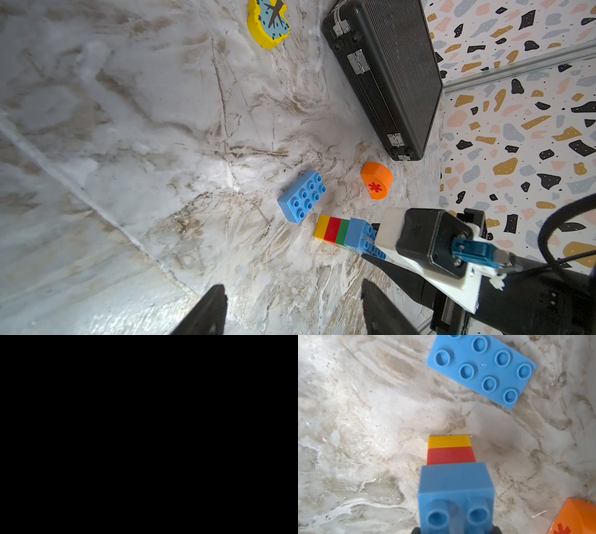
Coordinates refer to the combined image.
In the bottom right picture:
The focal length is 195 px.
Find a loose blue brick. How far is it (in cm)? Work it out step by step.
Pixel: (480, 357)
Edges: (436, 336), (525, 386)
Span in the image = √((525 - 436)² + (386 - 336)²) = 102 px
True span ≈ 6.3 cm
Depth = focal length · true span / span in the image = 195 · 6.3 / 102 = 12.0 cm
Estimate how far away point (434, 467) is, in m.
0.092
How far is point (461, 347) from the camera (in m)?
0.115
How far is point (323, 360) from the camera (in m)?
0.128
